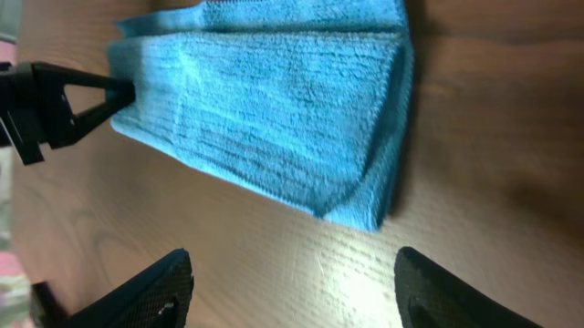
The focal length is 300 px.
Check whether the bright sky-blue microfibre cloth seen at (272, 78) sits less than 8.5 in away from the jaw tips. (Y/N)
Y.

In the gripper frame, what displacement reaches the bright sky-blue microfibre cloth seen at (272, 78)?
Left: 0.4 in, up: 1.8 in, forward: 3.4 in.

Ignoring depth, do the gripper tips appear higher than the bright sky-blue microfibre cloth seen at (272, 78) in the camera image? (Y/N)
N.

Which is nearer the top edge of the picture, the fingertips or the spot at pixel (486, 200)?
The spot at pixel (486, 200).

